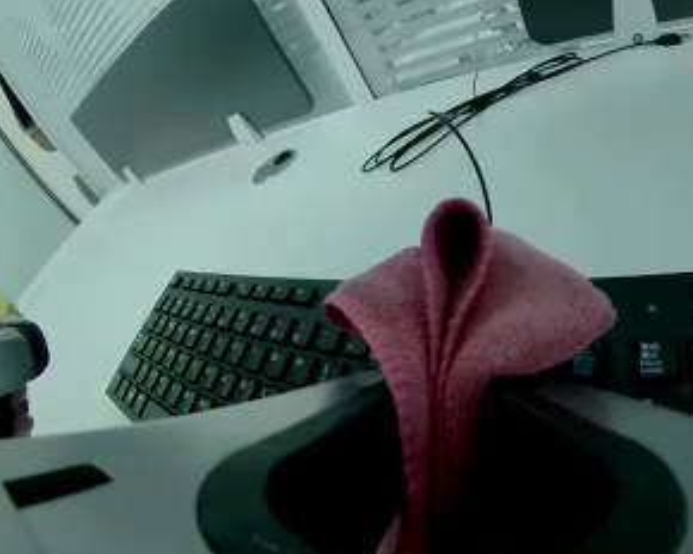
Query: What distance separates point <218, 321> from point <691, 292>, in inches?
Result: Roughly 10.4 inches.
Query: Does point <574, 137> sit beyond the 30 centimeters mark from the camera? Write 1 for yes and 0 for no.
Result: 0
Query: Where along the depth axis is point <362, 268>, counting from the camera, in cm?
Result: 24.6 centimeters or so.
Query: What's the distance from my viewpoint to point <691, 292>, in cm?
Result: Its depth is about 9.3 centimeters.
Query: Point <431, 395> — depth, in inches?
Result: Approximately 3.7 inches.
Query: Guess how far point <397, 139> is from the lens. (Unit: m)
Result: Depth: 0.326 meters.
